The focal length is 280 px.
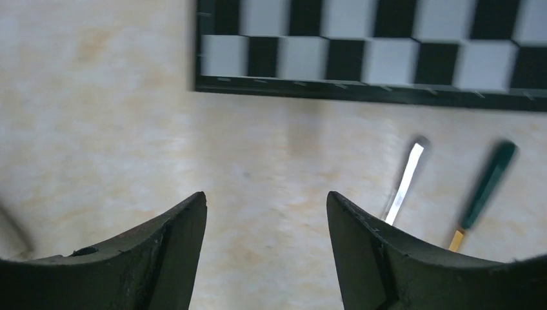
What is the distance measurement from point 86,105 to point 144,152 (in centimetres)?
9.1

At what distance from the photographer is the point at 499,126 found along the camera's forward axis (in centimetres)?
24.4

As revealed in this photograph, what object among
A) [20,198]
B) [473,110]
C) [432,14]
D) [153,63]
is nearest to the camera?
[432,14]

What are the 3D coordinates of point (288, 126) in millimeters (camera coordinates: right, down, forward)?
(15, -30, 282)

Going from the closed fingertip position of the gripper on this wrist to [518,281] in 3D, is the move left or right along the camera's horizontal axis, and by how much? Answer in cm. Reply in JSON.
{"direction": "right", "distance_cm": 3.8}

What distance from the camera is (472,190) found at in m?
0.257

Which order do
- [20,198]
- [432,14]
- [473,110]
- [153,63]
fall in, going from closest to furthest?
[432,14]
[473,110]
[153,63]
[20,198]

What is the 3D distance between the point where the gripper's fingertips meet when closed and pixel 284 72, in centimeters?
14.4

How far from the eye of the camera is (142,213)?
33.7cm

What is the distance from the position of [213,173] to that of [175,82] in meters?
0.105

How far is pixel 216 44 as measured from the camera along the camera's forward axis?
26.4 cm

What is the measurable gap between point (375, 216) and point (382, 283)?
219 millimetres

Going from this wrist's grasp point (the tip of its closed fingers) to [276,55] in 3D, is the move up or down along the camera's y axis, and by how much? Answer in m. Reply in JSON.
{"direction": "up", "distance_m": 0.113}

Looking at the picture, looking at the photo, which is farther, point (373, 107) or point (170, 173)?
point (170, 173)

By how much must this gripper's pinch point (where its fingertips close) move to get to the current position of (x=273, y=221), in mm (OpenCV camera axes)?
(4, 49, 154)

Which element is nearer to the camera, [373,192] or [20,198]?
[373,192]

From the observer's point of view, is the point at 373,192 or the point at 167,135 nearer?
the point at 373,192

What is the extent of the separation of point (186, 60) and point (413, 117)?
0.233 m

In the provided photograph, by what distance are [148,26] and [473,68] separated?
310 mm

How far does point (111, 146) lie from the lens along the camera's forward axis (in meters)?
0.330

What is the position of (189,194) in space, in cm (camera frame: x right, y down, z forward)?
(-9.6, 4.2, 31.8)

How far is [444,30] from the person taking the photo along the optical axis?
222 mm

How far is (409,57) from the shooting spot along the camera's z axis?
9.09 inches

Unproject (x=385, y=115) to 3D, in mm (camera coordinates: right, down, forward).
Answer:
(105, -38, 262)

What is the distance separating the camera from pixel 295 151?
28.5 cm

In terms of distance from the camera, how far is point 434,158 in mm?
259

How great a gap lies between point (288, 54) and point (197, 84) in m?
0.097
